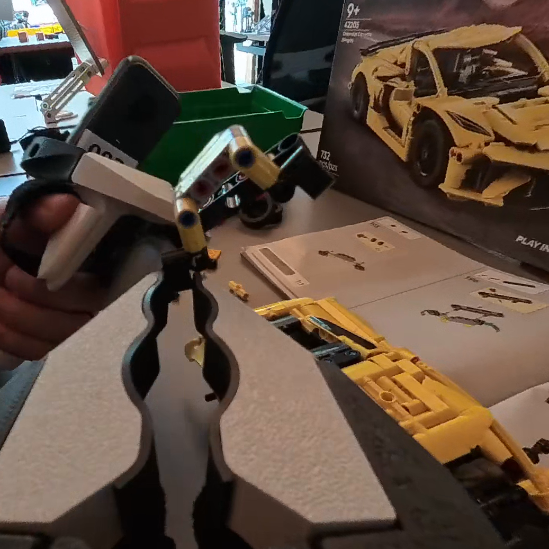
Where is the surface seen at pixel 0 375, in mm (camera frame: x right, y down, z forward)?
(-198, 72, 268)

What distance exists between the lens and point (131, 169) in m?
0.164

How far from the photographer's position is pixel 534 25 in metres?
0.430

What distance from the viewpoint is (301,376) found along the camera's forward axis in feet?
0.302

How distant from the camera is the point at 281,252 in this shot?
458mm

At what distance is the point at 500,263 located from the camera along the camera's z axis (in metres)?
0.477

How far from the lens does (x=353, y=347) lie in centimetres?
24.6

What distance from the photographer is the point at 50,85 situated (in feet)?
4.916

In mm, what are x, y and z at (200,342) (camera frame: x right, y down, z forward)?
(-50, 45, 267)

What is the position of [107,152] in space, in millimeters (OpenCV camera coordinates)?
(-110, -77, 268)

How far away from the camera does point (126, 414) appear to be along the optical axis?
0.245 ft

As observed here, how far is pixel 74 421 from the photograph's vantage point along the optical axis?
71 millimetres
